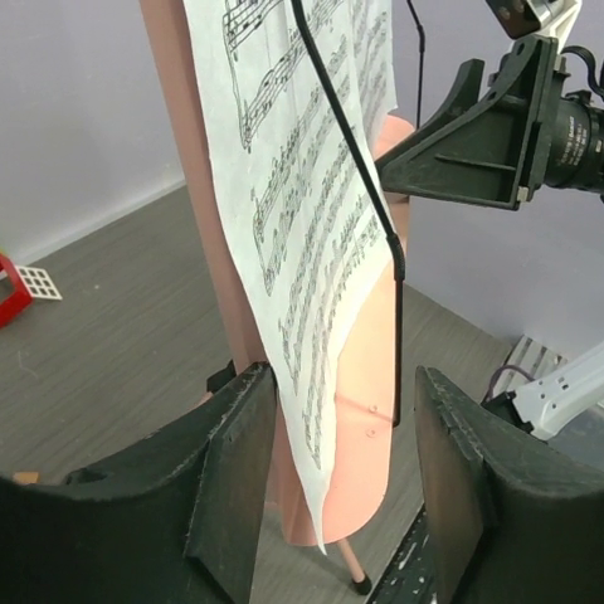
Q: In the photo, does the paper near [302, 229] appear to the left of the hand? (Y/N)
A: Y
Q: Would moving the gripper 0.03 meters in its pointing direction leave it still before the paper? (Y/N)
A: Y
